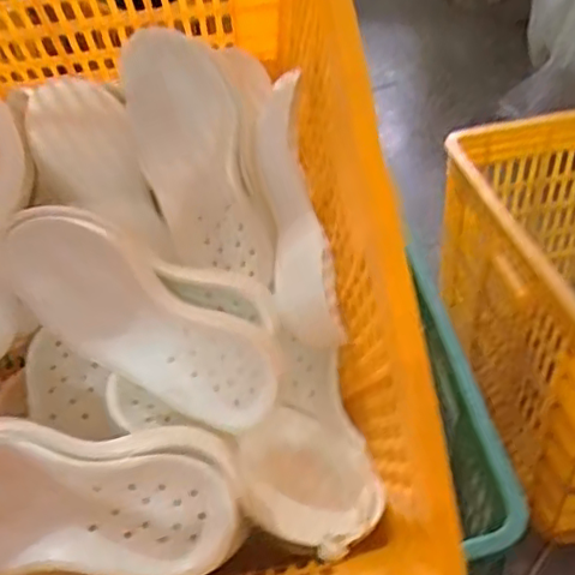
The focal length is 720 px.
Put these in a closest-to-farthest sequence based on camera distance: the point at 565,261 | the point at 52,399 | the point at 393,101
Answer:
1. the point at 52,399
2. the point at 565,261
3. the point at 393,101

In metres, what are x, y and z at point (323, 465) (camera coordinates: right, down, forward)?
(0.036, 0.178, 0.713)

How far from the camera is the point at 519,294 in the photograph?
92.9 cm

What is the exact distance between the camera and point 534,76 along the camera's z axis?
169.1cm

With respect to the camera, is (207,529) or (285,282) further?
(285,282)

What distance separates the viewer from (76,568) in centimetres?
58.1

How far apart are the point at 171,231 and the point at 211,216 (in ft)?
0.20

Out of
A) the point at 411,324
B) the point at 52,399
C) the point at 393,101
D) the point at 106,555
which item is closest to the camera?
the point at 411,324

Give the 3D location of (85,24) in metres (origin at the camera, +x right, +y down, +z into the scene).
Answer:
(-0.249, -0.324, 0.905)

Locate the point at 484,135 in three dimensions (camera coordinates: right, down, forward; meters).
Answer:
(0.307, -0.237, 1.122)

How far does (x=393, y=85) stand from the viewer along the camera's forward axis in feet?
7.02

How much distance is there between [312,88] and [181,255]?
9.19 inches

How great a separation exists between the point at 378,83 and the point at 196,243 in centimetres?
149.3

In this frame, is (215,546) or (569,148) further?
(569,148)

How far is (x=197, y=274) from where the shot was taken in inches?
28.69

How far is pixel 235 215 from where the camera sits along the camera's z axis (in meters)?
0.80

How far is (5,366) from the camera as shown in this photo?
3.011 feet

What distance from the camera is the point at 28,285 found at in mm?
734

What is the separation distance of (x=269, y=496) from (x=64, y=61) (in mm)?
650

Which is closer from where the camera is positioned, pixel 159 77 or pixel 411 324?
pixel 411 324

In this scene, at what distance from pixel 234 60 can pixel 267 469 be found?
0.60 meters

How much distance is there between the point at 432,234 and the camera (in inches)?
61.40

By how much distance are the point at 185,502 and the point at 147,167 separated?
1.284ft
